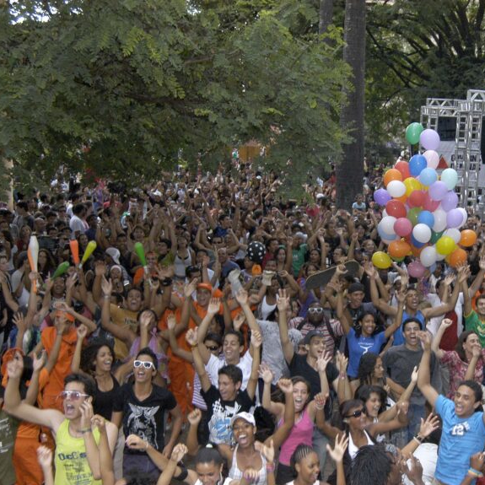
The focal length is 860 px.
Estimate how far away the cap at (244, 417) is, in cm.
540.0
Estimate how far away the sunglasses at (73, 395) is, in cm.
525.0
